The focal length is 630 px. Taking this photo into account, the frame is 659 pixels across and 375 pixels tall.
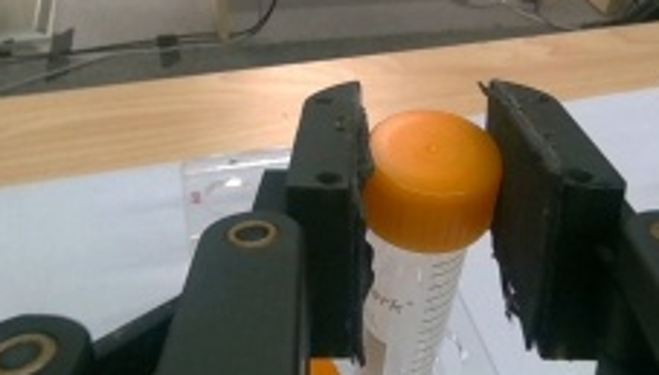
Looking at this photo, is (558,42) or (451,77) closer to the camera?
(451,77)

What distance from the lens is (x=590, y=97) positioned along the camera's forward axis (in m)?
0.391

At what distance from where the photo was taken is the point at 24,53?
4.988 ft

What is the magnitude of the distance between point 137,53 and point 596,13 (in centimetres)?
133.6

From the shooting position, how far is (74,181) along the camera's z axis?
0.317 m

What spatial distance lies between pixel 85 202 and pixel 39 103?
0.117 metres

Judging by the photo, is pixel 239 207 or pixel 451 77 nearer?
pixel 239 207

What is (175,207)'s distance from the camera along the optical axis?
309 mm

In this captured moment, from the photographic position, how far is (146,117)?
1.262ft

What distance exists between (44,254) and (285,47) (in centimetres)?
138.5

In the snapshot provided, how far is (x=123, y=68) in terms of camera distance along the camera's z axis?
4.932ft

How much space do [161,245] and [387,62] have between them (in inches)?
8.69

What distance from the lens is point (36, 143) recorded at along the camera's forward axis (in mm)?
363

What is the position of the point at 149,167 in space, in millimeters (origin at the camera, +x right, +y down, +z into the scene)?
(-92, -11, 328)

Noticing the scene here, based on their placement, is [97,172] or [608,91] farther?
[608,91]

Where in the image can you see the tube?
(413, 271)

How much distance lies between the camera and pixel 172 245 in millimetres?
294

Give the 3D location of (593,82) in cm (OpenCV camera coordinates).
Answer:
(19.0, -7.5, 43.9)
